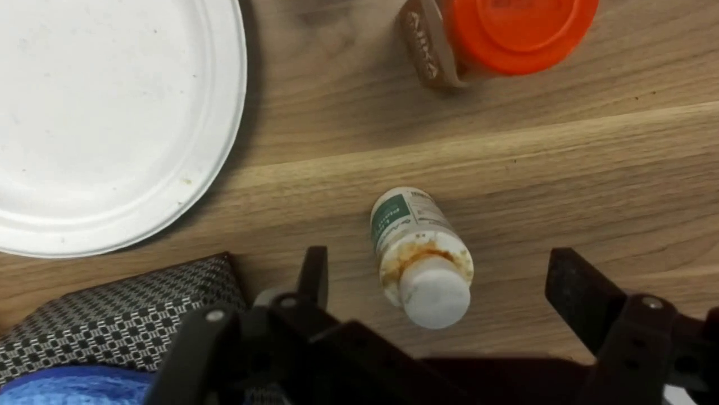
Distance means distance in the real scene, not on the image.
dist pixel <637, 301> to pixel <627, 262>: 17.7 centimeters
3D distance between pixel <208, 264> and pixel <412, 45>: 15.8 centimeters
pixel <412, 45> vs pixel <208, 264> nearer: Pixel <412, 45>
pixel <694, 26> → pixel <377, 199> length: 19.8 centimeters
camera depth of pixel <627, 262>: 26.6 centimeters
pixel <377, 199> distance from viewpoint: 24.4 centimeters
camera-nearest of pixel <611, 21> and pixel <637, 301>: Pixel <637, 301>
